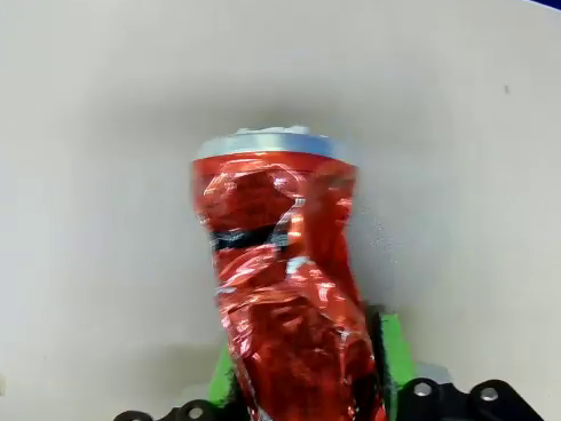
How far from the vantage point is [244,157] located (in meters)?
0.11

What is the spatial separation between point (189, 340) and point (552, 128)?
170 millimetres

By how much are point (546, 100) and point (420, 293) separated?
9.8cm

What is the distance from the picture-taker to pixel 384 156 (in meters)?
0.15

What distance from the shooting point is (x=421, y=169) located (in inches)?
5.75

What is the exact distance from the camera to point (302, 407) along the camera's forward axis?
4.43 inches

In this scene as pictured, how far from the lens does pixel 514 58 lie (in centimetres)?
14.4

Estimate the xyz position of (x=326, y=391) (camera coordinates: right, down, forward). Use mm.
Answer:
(13, 53, 113)

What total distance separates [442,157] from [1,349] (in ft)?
0.66

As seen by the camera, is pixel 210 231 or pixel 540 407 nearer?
pixel 210 231

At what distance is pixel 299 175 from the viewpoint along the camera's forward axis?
114 mm

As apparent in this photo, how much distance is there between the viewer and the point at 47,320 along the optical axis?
148 millimetres

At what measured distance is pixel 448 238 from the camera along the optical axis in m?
0.15

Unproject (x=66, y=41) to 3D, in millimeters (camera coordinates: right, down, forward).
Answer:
(-86, -69, 143)

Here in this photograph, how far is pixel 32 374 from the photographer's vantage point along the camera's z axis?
0.489 ft

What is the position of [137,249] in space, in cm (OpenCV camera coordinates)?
(-5.3, 1.4, 14.7)

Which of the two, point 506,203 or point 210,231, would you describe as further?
point 506,203

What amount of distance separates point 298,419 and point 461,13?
0.526 feet

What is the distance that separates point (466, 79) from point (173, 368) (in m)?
0.16

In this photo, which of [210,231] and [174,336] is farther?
[174,336]
